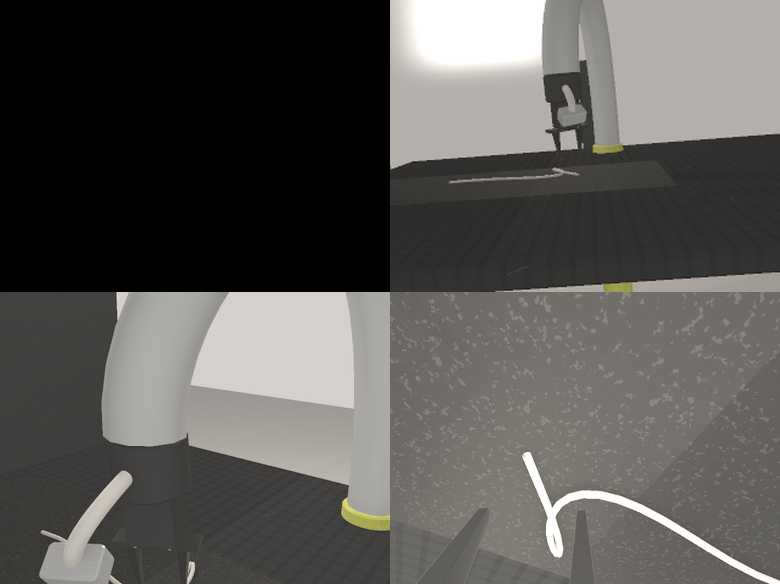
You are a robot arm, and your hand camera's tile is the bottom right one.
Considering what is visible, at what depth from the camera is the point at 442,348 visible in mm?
126

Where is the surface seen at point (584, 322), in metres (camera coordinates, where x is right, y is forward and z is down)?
(0.000, 0.112, -0.052)

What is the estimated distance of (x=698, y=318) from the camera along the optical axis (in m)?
0.107

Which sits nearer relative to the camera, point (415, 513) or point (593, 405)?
point (593, 405)

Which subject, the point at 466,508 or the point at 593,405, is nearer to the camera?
the point at 593,405

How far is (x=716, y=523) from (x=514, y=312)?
0.621ft

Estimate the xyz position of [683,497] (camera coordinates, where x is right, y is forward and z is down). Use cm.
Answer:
(6.7, 17.1, 4.1)

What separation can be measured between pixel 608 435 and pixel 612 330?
0.058m

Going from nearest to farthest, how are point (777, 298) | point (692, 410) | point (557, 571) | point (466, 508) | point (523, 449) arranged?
point (777, 298)
point (692, 410)
point (523, 449)
point (466, 508)
point (557, 571)

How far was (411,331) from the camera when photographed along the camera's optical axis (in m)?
0.122

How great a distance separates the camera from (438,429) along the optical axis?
6.17 inches

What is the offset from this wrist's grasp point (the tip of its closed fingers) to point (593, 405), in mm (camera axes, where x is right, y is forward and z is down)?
(29, 18, -54)

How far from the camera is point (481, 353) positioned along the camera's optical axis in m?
0.125

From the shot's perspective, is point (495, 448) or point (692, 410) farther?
point (495, 448)

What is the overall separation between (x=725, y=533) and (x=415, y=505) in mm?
248

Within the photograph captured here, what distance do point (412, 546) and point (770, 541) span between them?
1.047 ft

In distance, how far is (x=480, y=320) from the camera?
0.381 feet

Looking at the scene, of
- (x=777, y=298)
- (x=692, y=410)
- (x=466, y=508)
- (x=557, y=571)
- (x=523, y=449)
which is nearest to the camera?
(x=777, y=298)

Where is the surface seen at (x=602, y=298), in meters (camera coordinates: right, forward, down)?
(0.008, 0.106, -0.059)

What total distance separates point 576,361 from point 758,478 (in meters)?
0.132

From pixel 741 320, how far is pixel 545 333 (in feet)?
0.282

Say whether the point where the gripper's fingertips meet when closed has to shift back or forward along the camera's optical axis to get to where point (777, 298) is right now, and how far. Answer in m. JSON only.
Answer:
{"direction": "back", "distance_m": 0.019}

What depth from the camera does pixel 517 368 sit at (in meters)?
0.128

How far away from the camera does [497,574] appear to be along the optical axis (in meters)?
0.265

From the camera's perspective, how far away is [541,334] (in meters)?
0.117

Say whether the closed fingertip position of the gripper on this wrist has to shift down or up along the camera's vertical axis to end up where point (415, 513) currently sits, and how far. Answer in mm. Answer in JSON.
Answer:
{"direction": "down", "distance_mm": 28}

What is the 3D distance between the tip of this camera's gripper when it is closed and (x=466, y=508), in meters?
0.111
